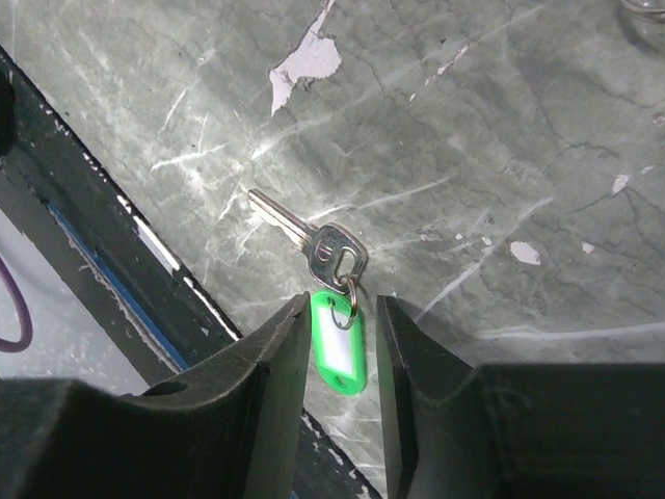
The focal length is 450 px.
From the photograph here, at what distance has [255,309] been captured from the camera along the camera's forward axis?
0.658 ft

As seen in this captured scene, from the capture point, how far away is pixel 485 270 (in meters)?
0.125

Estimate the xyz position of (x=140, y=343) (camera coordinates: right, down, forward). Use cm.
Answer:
(-11.4, 5.6, 27.6)

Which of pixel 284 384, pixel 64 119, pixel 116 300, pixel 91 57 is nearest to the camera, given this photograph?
pixel 284 384

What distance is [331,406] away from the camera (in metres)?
0.197

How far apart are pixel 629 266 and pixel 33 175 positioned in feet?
0.985

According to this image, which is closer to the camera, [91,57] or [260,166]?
[260,166]

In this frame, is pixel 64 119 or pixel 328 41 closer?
pixel 328 41

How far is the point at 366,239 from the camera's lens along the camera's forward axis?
0.147m

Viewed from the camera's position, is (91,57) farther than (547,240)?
Yes

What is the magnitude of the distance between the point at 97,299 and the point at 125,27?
0.577ft

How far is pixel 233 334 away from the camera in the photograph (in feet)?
0.717

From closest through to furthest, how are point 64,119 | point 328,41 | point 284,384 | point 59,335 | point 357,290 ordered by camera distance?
point 284,384 → point 328,41 → point 357,290 → point 64,119 → point 59,335

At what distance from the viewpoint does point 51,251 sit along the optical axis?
0.301 metres

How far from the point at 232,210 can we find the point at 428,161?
0.089 meters

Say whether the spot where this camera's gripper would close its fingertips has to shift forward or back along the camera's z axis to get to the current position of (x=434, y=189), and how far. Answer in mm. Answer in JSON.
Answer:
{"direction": "back", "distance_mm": 25}

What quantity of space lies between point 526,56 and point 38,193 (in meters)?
0.280

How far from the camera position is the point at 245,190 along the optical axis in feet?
0.563

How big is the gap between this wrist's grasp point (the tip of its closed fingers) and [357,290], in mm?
11

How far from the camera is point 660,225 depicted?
94mm

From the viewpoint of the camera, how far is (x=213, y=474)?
0.059 metres

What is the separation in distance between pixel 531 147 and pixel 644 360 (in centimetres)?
6.1

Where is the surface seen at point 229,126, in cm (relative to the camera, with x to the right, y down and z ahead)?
(-3.7, -4.4, 16.3)

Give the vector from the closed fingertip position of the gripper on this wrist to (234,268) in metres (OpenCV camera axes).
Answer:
(-0.046, -0.010, 0.048)

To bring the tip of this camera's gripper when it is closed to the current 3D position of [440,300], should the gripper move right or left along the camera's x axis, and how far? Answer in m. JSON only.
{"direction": "right", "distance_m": 0.030}

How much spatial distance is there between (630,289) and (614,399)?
89 millimetres

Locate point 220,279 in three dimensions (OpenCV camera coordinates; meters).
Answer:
(-0.050, 0.013, 0.207)
